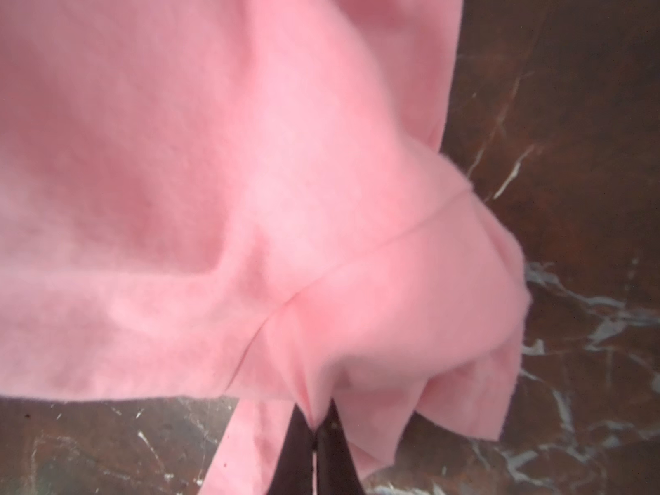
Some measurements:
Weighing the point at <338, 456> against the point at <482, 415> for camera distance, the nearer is the point at <338, 456>.
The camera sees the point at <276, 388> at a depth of 10.2 centimeters.
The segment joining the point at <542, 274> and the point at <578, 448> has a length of 5.6 centimeters.
